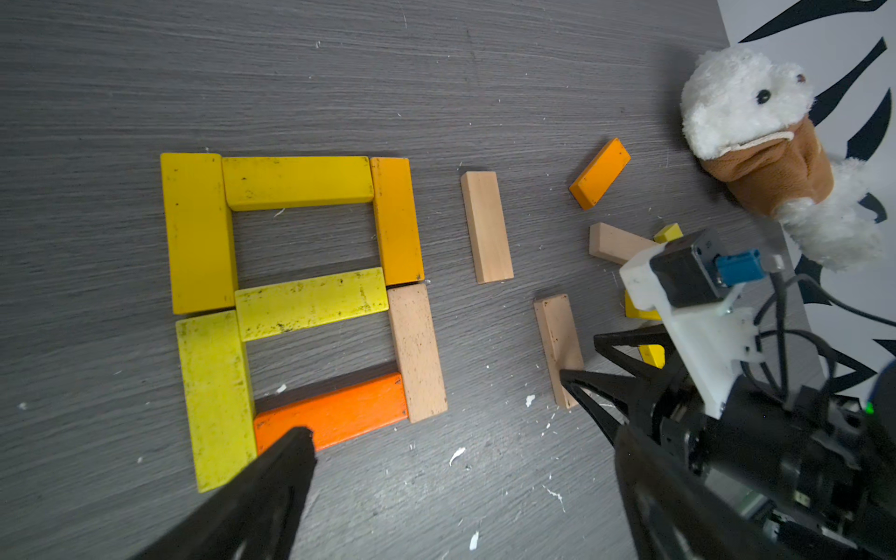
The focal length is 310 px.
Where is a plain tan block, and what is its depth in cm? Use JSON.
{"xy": [490, 243], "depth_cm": 26.4}
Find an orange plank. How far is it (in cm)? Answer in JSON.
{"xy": [340, 415], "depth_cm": 20.1}
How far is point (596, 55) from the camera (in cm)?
38.1
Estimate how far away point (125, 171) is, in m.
0.189
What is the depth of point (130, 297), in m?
0.181
